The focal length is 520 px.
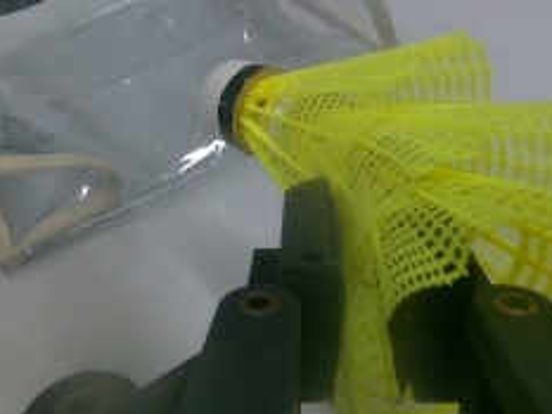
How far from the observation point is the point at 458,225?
0.079 meters

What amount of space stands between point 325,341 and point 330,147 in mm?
41

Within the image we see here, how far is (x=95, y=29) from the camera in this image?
388 mm

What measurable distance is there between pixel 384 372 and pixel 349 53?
0.262 m

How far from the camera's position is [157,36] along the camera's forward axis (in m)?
0.366

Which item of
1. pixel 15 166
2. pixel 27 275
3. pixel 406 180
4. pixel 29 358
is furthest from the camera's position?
pixel 27 275

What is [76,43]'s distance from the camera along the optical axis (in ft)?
1.248

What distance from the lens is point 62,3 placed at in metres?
0.426

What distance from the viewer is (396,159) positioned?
0.091 metres

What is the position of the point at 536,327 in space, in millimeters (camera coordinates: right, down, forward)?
(33, 15, 64)

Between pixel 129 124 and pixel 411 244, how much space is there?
260mm

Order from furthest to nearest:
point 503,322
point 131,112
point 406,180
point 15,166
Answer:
point 131,112 > point 15,166 > point 406,180 > point 503,322

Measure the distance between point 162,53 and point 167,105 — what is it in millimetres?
57

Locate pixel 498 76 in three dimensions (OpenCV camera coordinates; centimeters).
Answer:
(12.4, -7.3, 27.6)

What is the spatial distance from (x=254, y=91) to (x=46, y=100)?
0.258 meters

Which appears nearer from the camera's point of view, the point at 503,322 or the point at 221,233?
the point at 503,322

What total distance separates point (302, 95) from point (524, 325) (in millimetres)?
76

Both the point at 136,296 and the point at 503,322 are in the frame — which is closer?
the point at 503,322

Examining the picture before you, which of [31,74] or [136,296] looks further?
[31,74]

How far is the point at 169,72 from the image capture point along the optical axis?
1.103 ft

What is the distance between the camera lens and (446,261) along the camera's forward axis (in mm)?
75

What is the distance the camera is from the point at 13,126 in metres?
0.328

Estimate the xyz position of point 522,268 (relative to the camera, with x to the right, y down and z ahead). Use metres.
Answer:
(0.056, 0.014, 0.114)
